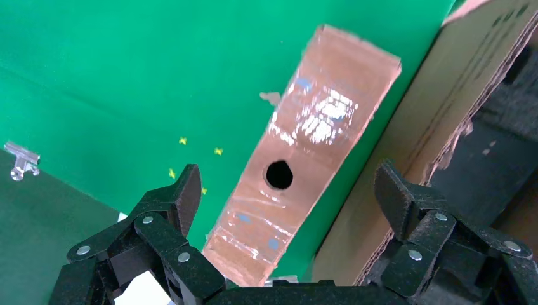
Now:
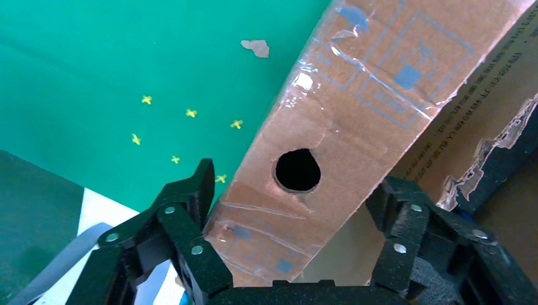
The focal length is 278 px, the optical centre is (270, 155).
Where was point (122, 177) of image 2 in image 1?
hidden
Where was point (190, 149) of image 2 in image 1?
[215, 182]
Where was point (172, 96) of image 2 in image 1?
[203, 137]
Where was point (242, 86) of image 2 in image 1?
[260, 128]
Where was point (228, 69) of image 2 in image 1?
[249, 115]
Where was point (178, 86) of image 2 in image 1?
[208, 129]
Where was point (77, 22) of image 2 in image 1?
[133, 82]
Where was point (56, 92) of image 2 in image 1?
[110, 135]
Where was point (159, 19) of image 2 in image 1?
[196, 78]
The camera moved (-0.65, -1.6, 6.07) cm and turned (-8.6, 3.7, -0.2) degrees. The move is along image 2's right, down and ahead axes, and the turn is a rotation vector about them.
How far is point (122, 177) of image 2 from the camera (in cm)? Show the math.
Match in image 1: hidden, so can't triangulate
Estimated depth: about 40.7 cm
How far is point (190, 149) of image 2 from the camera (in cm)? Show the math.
Match in image 1: (215, 182)
Lens distortion: small
Corrected for the turn = (215, 182) rotated by (8.6, -3.7, 0.2) degrees = (196, 140)
Parallax in y = 140 - 149 = -9 px, too small to triangulate
Estimated depth: about 36.4 cm
